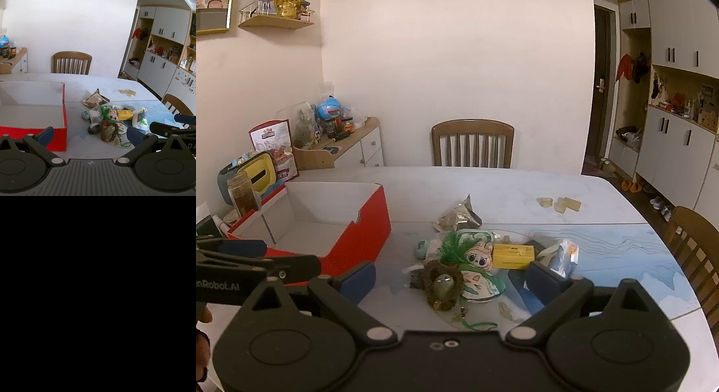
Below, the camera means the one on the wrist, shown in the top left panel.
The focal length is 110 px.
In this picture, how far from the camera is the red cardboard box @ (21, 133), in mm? approximately 199 mm
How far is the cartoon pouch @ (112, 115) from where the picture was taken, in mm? approximately 434 mm
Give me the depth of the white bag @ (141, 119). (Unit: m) approximately 0.430 m
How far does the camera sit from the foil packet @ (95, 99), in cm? approximately 47.8 cm
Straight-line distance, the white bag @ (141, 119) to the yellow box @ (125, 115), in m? approximately 0.070 m
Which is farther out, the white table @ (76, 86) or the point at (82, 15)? the point at (82, 15)
